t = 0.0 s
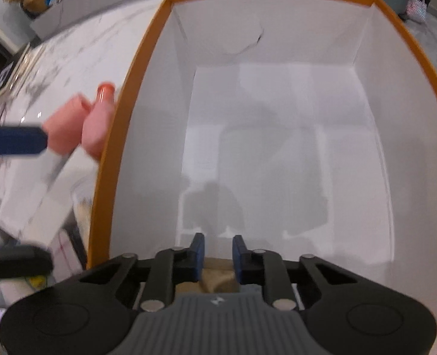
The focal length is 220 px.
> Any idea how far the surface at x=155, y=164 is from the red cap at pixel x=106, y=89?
About 16.5 cm apart.
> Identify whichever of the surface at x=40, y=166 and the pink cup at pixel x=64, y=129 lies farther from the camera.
The surface at x=40, y=166 is further away.
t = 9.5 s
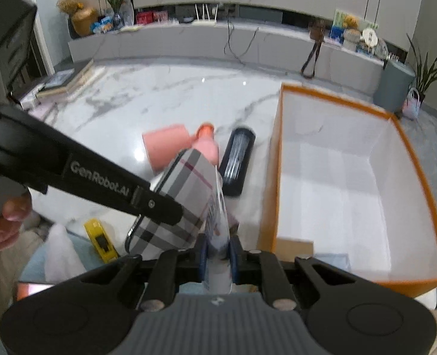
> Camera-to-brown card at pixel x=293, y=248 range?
Maybe 22.8 cm.
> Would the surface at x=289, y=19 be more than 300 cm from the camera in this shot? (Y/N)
N
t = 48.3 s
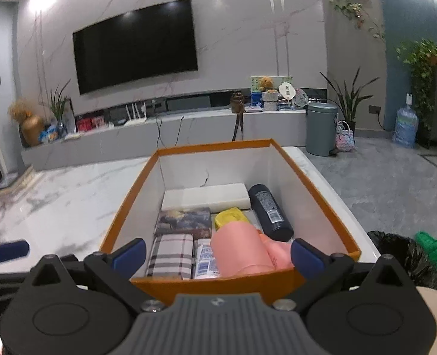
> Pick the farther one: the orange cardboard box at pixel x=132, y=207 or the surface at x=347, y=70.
The surface at x=347, y=70 is deeper.
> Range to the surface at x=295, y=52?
Estimated at 174.1 cm.
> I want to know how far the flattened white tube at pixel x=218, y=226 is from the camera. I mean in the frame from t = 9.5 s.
I'd estimate 12.5 cm.
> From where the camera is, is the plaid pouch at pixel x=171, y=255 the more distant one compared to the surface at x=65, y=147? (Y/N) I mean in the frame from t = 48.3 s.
N
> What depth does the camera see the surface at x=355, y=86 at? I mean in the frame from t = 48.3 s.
Close to 180.5 cm.
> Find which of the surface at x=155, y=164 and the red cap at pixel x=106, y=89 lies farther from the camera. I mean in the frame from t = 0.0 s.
The red cap at pixel x=106, y=89.
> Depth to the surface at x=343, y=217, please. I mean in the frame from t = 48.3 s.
35.5 cm, roughly.
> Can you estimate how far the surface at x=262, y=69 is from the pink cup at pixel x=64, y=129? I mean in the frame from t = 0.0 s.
~25.8 cm
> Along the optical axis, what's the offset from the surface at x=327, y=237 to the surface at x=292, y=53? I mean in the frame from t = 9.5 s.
It's 120.3 cm deeper.
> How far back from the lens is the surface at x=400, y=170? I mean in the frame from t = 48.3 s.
Looks like 134.1 cm.
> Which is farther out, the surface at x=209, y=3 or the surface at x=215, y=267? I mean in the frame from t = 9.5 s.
Looks like the surface at x=209, y=3.
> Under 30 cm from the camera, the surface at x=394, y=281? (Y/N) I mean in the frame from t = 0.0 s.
Y
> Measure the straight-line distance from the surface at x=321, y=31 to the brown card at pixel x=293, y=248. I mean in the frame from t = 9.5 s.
Estimated: 174.3 cm.
